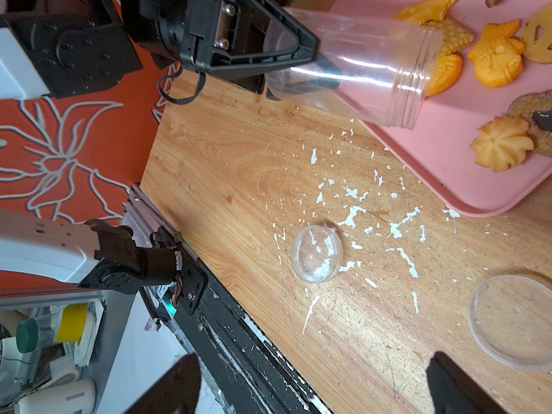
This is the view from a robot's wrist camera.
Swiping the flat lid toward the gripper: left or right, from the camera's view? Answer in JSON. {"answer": "left"}
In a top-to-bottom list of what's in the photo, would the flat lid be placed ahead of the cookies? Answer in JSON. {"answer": "no"}
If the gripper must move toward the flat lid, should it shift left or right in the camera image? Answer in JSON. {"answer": "right"}
